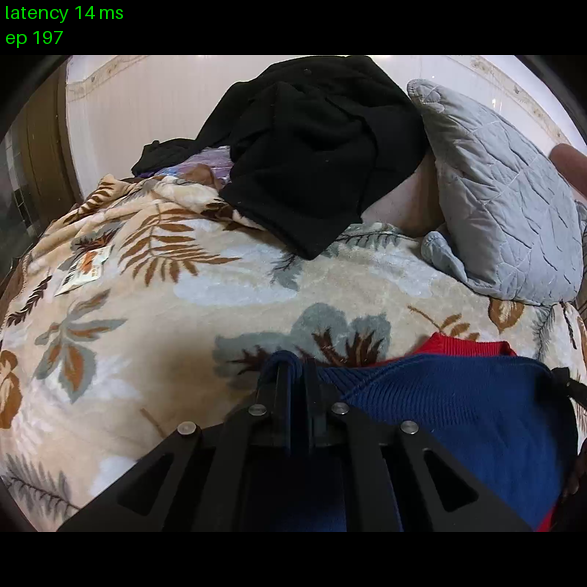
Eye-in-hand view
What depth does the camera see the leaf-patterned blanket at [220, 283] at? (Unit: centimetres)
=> Roughly 21.8 cm
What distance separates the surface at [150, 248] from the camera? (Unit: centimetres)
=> Roughly 22.6 cm
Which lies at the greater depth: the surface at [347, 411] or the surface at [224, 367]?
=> The surface at [224, 367]
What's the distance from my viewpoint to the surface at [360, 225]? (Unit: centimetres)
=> Roughly 30.2 cm
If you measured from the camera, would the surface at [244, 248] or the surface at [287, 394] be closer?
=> The surface at [287, 394]
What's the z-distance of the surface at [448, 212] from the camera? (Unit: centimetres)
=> Roughly 24.0 cm
